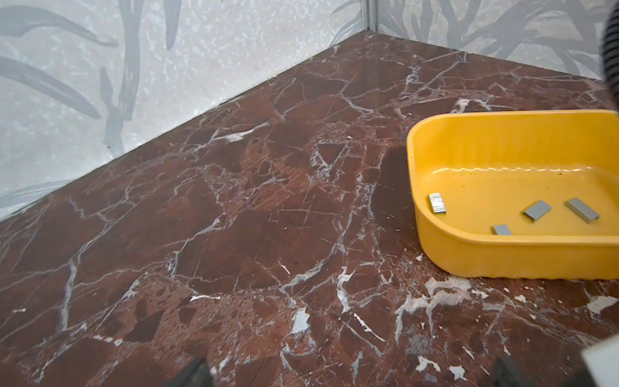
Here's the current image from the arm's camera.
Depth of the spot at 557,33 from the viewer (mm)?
526
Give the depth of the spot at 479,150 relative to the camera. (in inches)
13.4
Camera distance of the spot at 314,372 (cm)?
23.9
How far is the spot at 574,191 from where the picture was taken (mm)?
305
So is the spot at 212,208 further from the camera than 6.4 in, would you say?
yep
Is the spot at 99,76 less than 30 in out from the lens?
yep
